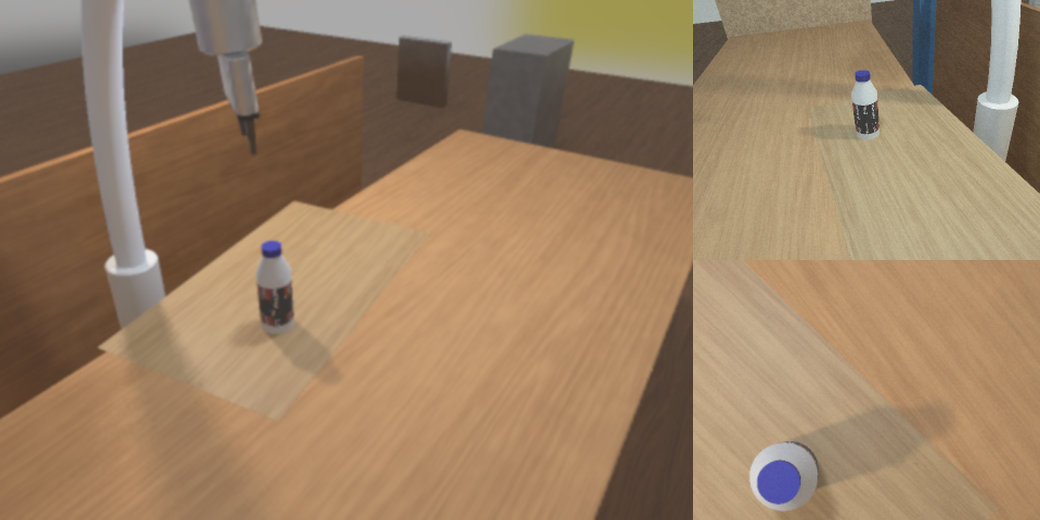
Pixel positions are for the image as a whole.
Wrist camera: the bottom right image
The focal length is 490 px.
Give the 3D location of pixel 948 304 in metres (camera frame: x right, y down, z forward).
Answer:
(0.079, -0.083, 0.502)

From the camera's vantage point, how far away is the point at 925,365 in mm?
495

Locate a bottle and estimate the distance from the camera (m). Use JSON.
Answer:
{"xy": [784, 475], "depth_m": 0.333}

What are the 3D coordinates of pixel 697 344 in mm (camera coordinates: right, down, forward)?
(-166, -45, 478)

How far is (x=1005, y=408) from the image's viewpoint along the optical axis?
498mm

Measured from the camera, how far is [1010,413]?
0.50 metres

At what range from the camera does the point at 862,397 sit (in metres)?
0.49

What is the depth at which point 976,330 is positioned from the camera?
19.79 inches

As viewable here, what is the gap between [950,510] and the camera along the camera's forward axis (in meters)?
0.48

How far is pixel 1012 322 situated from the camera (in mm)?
506

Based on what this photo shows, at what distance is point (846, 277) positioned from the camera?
496mm
